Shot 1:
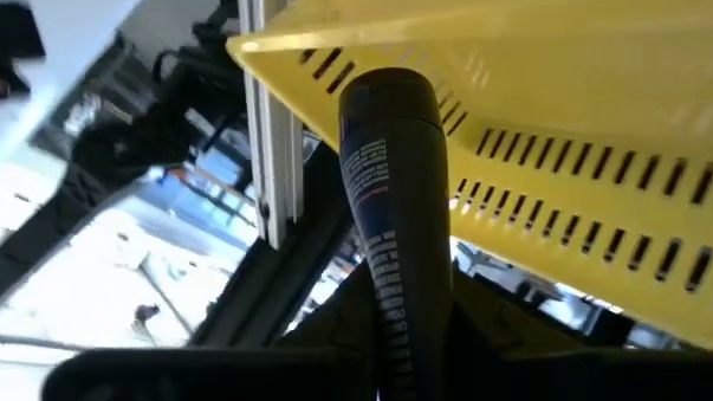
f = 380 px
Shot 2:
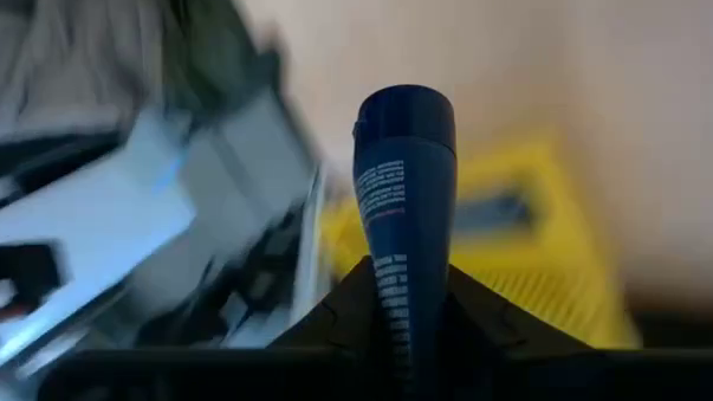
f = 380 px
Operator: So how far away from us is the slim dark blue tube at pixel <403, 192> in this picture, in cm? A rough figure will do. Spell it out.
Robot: Eight centimetres.
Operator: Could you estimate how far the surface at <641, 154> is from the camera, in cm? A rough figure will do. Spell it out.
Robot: Eighteen centimetres.
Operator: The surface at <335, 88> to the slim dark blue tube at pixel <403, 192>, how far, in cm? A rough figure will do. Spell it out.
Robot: Twenty-two centimetres.
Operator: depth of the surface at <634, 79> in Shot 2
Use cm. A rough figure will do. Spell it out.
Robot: Seventeen centimetres.
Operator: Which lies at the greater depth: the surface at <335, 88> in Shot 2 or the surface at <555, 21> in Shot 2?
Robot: The surface at <335, 88> in Shot 2.
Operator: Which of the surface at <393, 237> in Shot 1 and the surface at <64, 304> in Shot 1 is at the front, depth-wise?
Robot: The surface at <393, 237> in Shot 1.
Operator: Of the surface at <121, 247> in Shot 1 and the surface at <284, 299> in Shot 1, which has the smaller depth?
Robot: The surface at <284, 299> in Shot 1.
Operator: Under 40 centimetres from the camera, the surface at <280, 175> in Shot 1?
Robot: Yes.
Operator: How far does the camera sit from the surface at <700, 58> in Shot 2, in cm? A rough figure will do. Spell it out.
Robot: Fifteen centimetres.
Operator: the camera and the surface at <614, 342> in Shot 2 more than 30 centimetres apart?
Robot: No.
